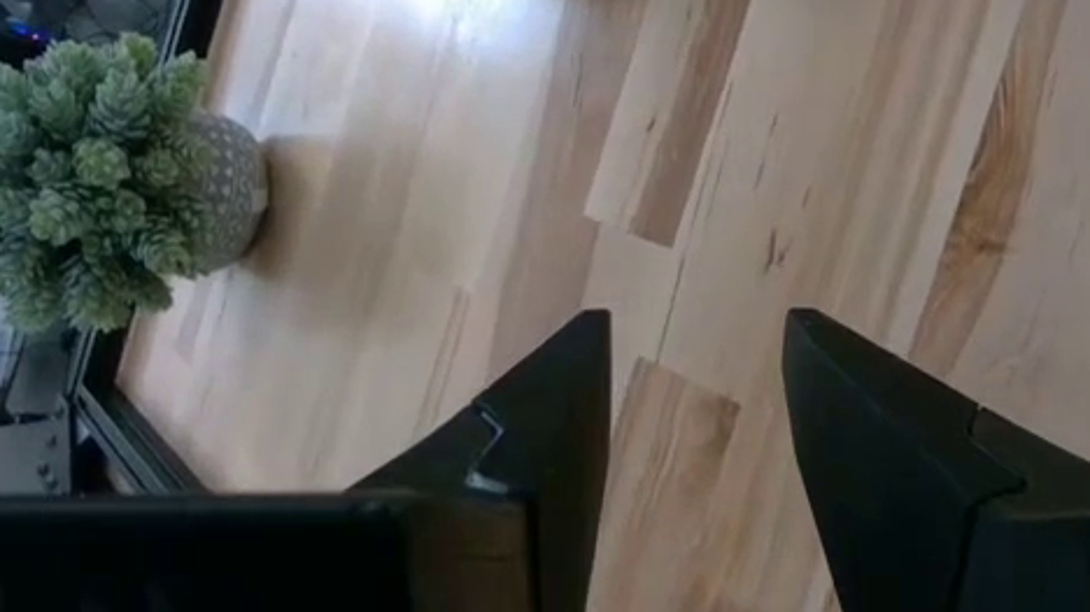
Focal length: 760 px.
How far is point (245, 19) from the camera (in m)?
0.479
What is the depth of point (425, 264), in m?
0.337
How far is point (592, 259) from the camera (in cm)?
28.0
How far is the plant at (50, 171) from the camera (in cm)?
35.9
